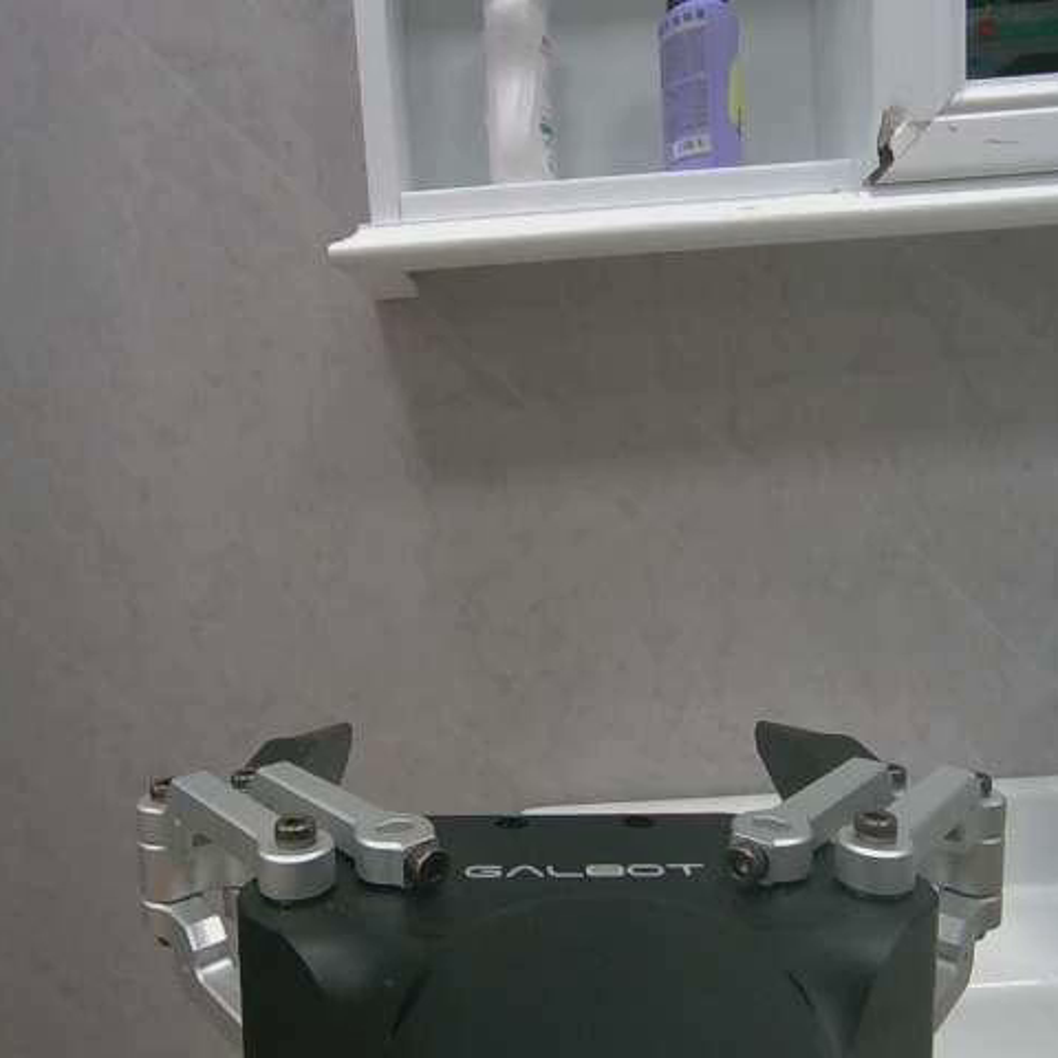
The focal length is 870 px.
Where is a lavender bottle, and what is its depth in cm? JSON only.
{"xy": [706, 38], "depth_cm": 46.8}
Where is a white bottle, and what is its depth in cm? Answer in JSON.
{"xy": [519, 131], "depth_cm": 49.2}
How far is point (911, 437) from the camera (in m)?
0.58
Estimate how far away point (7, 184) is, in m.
0.58
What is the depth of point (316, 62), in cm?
56.2
